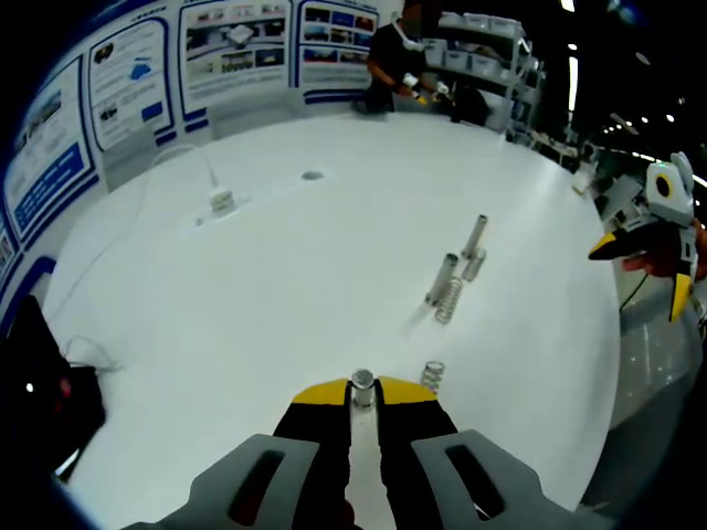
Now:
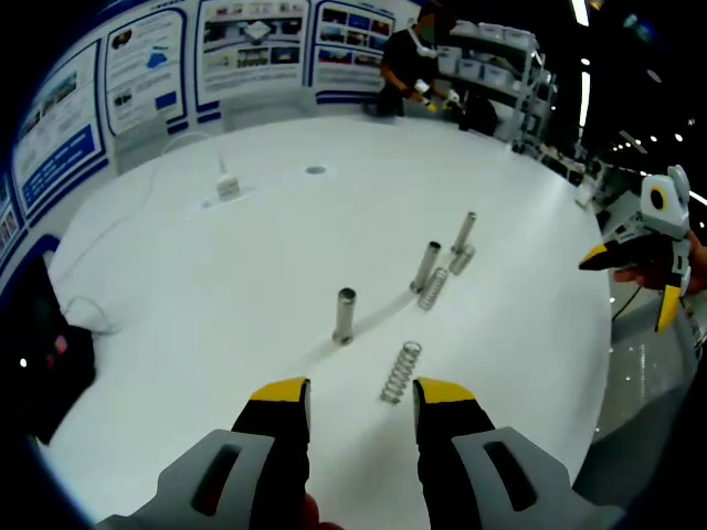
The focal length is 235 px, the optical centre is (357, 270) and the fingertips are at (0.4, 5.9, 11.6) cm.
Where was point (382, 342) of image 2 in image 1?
[403, 362]
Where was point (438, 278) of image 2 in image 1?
[452, 288]
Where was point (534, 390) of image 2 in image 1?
[550, 392]
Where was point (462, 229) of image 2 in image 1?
[473, 233]
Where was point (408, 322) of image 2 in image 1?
[427, 338]
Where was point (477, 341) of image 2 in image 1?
[496, 351]
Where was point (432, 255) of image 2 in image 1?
[450, 268]
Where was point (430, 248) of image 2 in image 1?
[447, 261]
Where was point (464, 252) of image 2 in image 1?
[476, 256]
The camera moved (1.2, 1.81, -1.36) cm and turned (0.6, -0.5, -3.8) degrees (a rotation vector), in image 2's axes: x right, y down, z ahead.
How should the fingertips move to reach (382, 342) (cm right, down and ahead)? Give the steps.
In image 1: (403, 362)
Lens distortion: too large to triangulate
Depth by eye: about 18.7 cm
Right of the camera: about 2.1 cm
Down from the camera: about 6.0 cm
From the fingertips = (right, down, depth) - fingertips = (2.1, 6.0, 18.7) - (0.4, 5.9, 11.6) = (1.7, 0.1, 7.1) cm
Would closing now pinch that exact spot? no
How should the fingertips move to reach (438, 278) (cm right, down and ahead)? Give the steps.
In image 1: (452, 288)
Lens distortion: small
With the camera's turn undone = (452, 288) rotated by (-0.6, 0.5, 3.8) degrees = (453, 297)
Disparity in y = 297 - 278 = 19 px
Pixels from centre = 297 - 270 = 27 px
Depth = (focal length * move down - pixels from centre * move ahead) / disparity = (235 * 1.81 - 27 * (-1.36)) / 19 = (425.35 - (-36.72)) / 19 = 462.07 / 19 = 24.3 cm
Right of the camera: about 8.7 cm
Down from the camera: about 0.9 cm
From the fingertips = (right, down, depth) - fingertips = (8.7, 0.9, 24.3) - (0.4, 5.9, 11.6) = (8.3, -5.0, 12.7) cm
Would closing now pinch that exact spot? no
